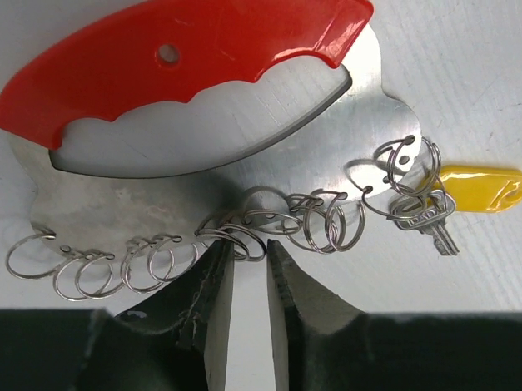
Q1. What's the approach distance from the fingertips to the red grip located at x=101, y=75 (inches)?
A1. 0.5 inches.

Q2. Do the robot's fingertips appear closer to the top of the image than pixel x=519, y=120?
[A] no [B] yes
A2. [A] no

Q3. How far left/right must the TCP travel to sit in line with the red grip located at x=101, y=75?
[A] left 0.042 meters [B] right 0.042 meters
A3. [A] left 0.042 meters

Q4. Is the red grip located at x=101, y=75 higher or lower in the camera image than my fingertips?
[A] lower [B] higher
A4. [B] higher

